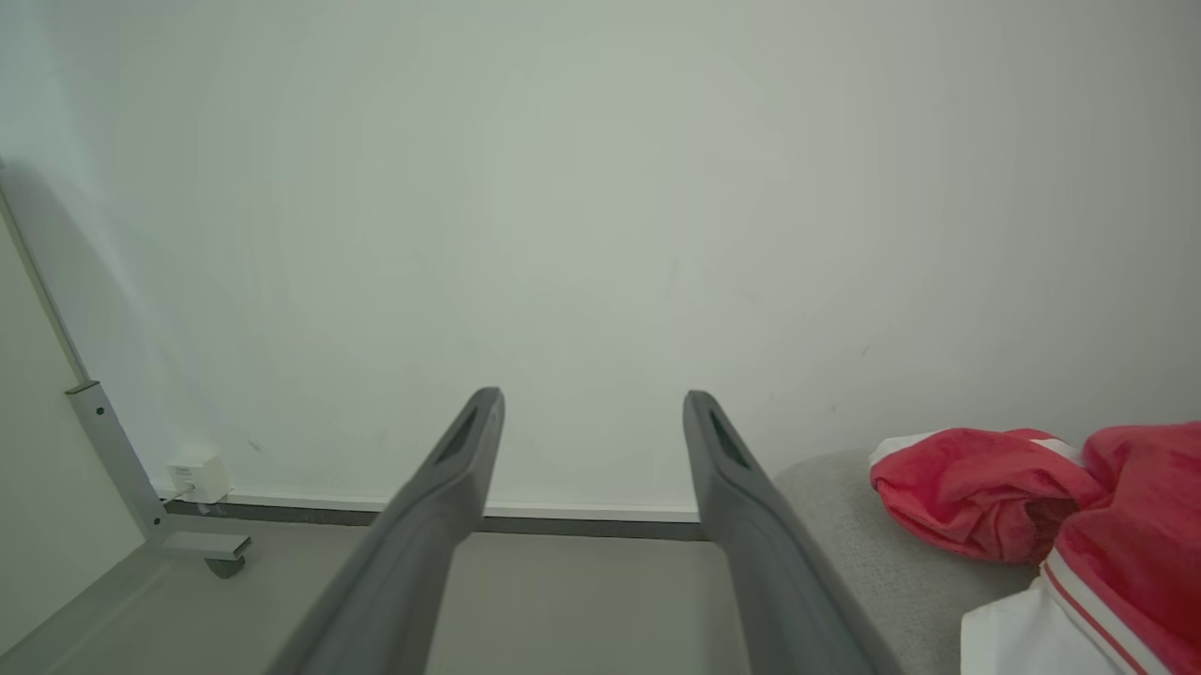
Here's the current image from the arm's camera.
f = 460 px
Query: Can you tell whether the small white box is broader than 15 centimetres? Write 1 for yes and 0 for no.
Result: 0
Query: Range to the small white box?
Result: 85.9 centimetres.
